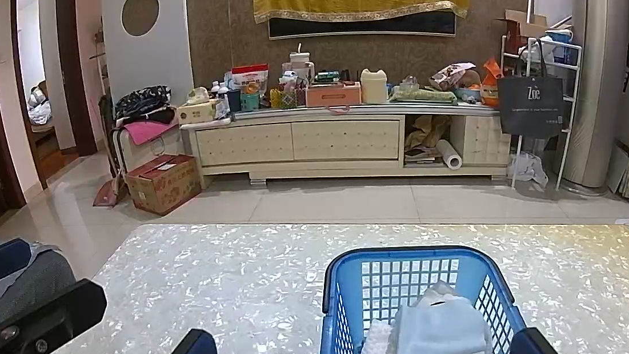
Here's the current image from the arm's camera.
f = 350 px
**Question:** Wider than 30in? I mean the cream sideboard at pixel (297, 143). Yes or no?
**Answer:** no

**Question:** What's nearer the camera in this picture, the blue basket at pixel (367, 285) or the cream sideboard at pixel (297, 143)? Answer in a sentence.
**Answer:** Between the cream sideboard at pixel (297, 143) and the blue basket at pixel (367, 285), the nearer to the camera turns out to be the blue basket.

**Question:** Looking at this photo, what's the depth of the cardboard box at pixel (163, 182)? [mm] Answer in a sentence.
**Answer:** The camera sees the cardboard box at pixel (163, 182) at a depth of 1514mm.

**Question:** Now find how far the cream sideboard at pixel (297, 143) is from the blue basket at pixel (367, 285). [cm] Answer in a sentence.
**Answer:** From the blue basket at pixel (367, 285) to the cream sideboard at pixel (297, 143) it is 142.0cm.

